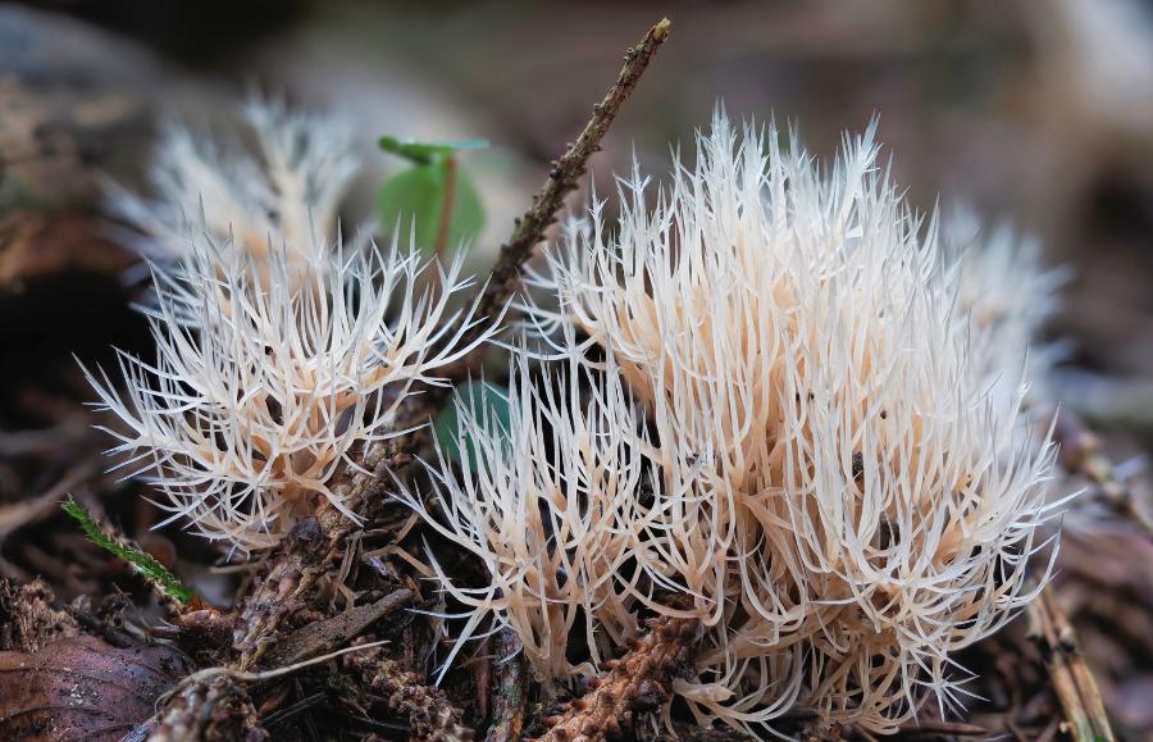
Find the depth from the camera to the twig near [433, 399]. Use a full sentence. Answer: The twig near [433, 399] is at a depth of 13.5 centimetres.
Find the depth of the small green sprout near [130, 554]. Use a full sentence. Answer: The small green sprout near [130, 554] is at a depth of 11.9 centimetres.
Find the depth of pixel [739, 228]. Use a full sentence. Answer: Pixel [739, 228] is at a depth of 12.6 centimetres.
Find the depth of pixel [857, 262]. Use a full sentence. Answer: Pixel [857, 262] is at a depth of 12.4 centimetres.
